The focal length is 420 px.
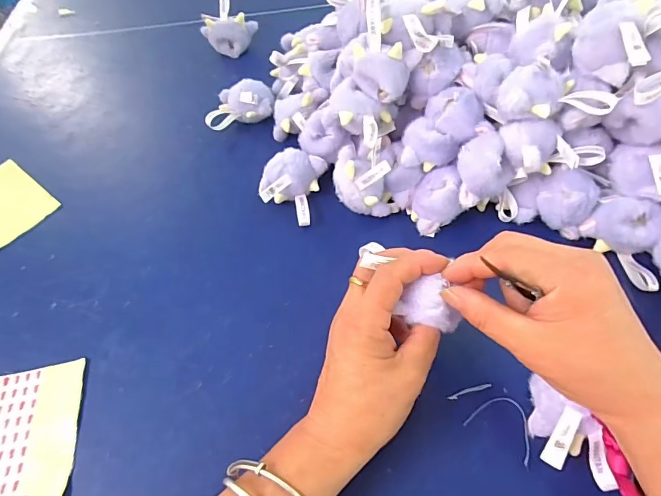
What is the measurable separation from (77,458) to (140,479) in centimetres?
5.4

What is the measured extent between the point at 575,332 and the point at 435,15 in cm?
30.2

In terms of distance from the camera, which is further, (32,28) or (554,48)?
(32,28)

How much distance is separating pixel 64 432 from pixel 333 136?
35.5 centimetres

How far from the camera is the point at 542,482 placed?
0.961ft

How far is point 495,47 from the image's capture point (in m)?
0.403

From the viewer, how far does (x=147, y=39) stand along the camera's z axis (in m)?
0.650

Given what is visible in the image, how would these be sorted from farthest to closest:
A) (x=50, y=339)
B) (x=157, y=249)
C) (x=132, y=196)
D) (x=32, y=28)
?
(x=32, y=28), (x=132, y=196), (x=157, y=249), (x=50, y=339)

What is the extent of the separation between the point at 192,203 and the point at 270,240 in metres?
0.110

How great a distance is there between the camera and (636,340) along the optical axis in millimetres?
225

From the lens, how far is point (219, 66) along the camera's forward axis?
60.9 centimetres

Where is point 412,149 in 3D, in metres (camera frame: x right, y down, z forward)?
(0.079, -0.094, 0.403)

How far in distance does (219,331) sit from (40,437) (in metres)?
0.157

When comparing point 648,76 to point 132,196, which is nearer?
point 648,76

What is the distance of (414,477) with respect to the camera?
30.1 centimetres

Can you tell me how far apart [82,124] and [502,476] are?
60.9 centimetres

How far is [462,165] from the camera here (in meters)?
0.386

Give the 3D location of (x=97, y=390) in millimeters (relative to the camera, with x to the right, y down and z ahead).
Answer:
(-195, 119, 353)

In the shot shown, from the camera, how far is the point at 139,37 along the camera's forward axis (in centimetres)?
65.4

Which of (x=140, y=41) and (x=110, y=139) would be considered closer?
(x=110, y=139)

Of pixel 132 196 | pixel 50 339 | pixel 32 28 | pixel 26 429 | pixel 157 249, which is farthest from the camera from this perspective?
pixel 32 28

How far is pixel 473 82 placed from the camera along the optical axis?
0.389 metres

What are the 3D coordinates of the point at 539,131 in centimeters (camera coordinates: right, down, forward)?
(17.9, -10.0, 35.9)
